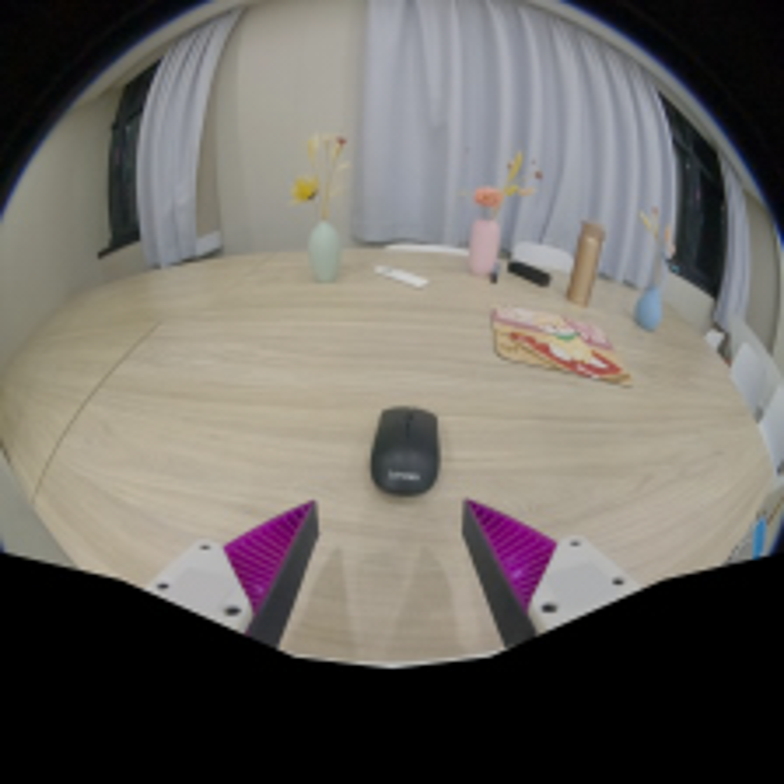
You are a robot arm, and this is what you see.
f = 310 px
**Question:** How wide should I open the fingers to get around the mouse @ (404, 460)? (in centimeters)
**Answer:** 5.5 centimeters.

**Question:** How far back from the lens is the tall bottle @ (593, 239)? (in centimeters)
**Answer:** 52.4 centimeters.

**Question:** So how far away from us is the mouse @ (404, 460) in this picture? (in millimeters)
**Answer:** 242 millimeters.

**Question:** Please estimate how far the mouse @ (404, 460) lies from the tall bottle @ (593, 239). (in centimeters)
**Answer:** 66.9 centimeters.

